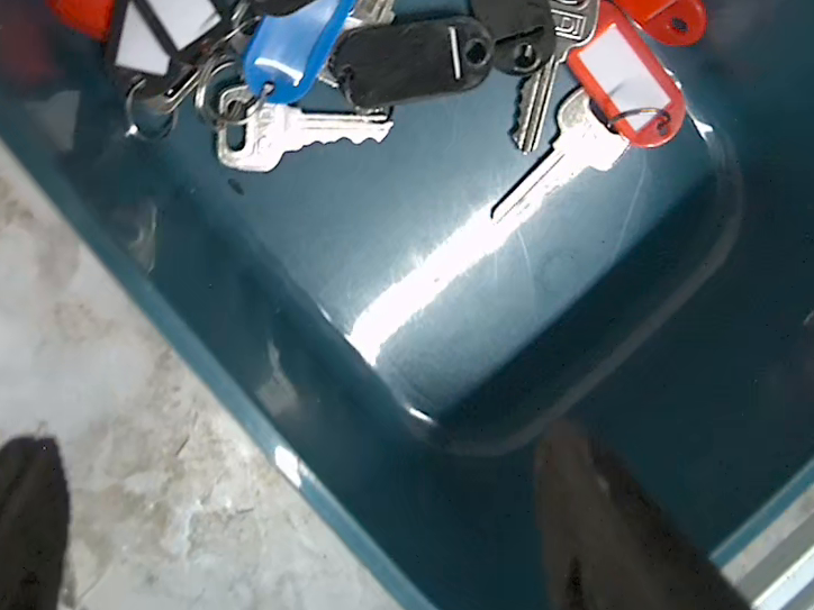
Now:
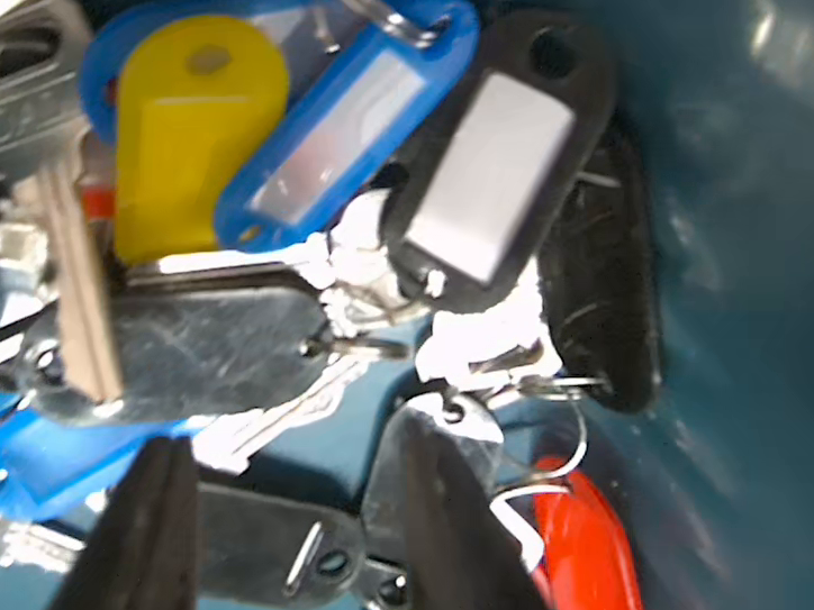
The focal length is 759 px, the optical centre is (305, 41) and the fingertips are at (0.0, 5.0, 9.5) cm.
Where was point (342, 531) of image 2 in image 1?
[469, 27]
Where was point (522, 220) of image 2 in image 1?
out of view
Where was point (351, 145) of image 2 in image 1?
out of view
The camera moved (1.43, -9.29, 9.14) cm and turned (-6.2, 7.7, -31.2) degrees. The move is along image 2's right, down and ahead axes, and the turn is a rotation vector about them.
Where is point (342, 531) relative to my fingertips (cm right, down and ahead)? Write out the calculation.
In image 1: (469, 27)
Lens distortion: small
With the camera's turn undone = (469, 27) rotated by (6.2, -7.7, 31.2) degrees = (375, 8)
Disparity in y = 8 - 531 = -523 px
Pixels from centre = 8 - 41 = -33 px
Depth = (focal length * move down - pixels from centre * move ahead) / disparity = (759 * (-9.29) - (-33) * 9.14) / (-523) = (-7051.11 - (-301.62)) / (-523) = -6749.49 / (-523) = 12.9 cm
Right of the camera ≈ 0.6 cm
Down from the camera ≈ 7.8 cm
Offset = (right, down, depth) - fingertips = (0.6, 7.8, 12.9) - (0.0, 5.0, 9.5) = (0.6, 2.8, 3.4) cm
Between the fingers? no
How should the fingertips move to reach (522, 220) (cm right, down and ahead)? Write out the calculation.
In image 1: out of view, so can't triangulate
Estimated depth ≈ 11.7 cm
Right of the camera ≈ 3.3 cm
Down from the camera ≈ 2.6 cm
Offset = (right, down, depth) - fingertips = (3.3, 2.6, 11.7) - (0.0, 5.0, 9.5) = (3.3, -2.4, 2.2) cm
Between the fingers? no
